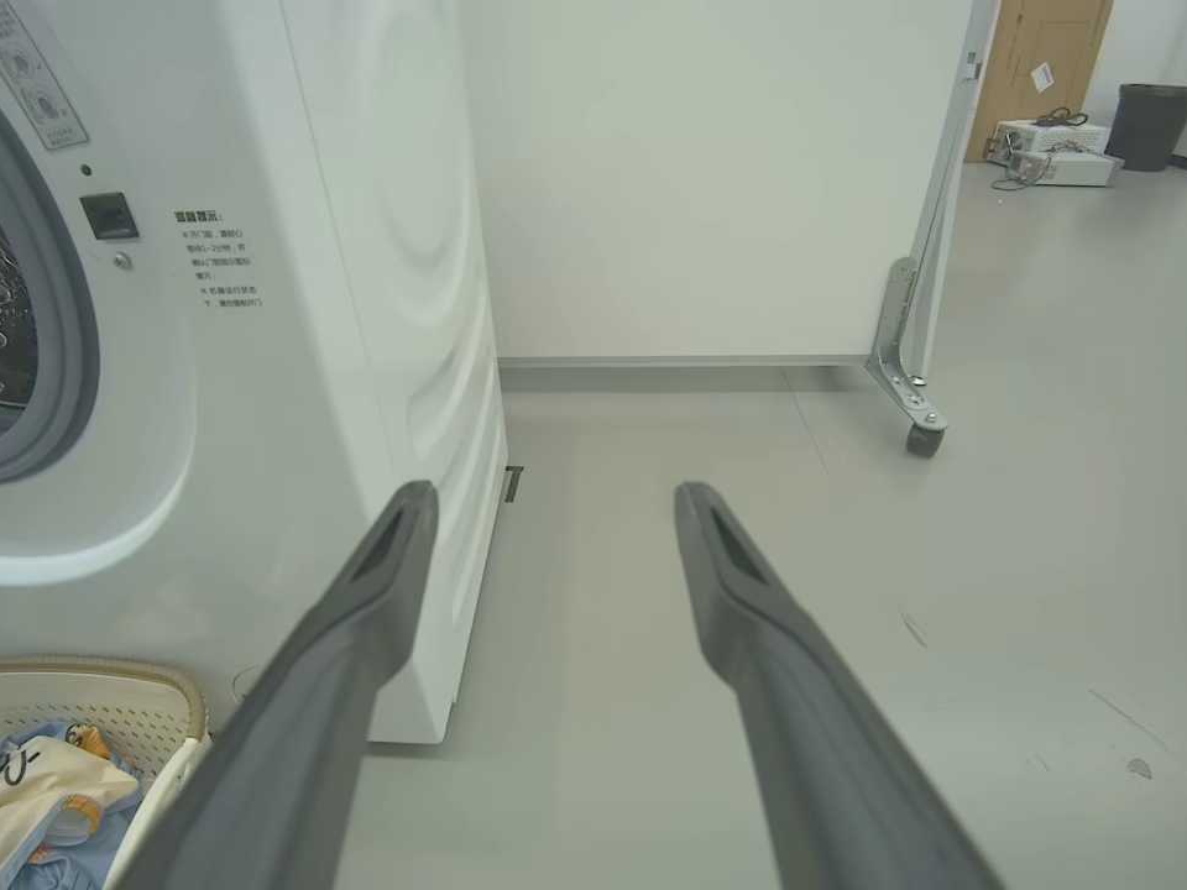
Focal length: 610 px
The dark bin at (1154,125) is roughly 0.23 meters across.
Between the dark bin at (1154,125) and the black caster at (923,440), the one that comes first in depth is the black caster.
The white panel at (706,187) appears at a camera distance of 0.81 meters.
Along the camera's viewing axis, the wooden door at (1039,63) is 2.15 meters out.
